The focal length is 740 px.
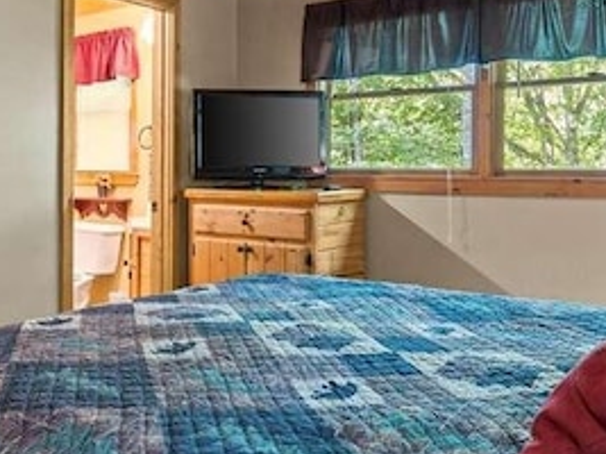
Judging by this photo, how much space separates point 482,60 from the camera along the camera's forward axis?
12.2 ft

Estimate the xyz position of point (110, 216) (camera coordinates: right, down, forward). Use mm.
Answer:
(-1384, -71, 5155)

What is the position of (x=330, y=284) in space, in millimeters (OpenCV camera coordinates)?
(77, 184, 2472)

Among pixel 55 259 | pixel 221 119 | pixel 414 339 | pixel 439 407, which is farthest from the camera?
pixel 221 119

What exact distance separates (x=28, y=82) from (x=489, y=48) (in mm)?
2191

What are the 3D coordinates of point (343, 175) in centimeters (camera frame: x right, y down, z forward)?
(21, -29, 425)

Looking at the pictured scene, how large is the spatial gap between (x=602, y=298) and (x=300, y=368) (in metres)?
2.37

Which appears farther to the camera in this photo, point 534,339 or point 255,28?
point 255,28

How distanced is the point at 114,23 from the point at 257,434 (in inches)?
176

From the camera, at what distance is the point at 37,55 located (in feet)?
10.4

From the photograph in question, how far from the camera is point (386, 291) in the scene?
239 cm

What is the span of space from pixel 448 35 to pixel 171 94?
1.50 meters

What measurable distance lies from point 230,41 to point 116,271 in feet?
5.57

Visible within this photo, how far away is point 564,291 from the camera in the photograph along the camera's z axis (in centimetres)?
362

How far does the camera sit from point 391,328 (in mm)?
1943

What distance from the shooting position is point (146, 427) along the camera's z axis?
1.19 metres

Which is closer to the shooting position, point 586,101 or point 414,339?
point 414,339

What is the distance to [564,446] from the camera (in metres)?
1.07

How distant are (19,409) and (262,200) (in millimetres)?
2649

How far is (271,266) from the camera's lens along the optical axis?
382cm

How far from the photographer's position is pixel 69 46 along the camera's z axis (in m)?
3.28

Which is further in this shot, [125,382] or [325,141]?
[325,141]

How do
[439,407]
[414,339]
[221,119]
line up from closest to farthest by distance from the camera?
[439,407]
[414,339]
[221,119]
